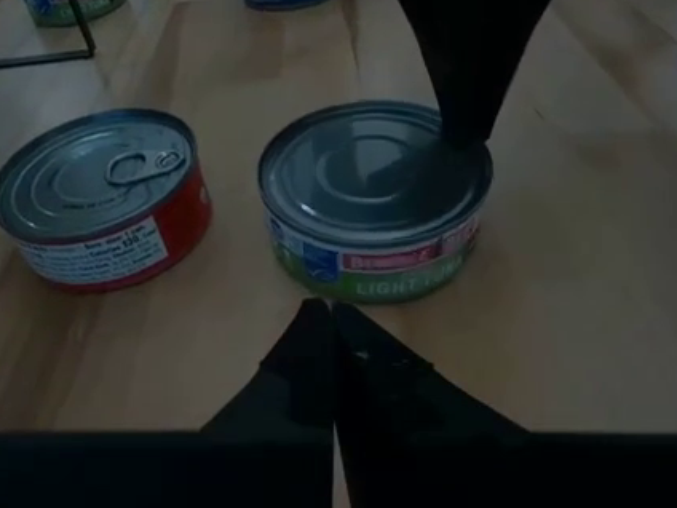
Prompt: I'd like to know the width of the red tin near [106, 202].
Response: That'd be about 7.7 centimetres.

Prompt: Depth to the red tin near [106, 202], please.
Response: It's roughly 19.9 centimetres from the lens.

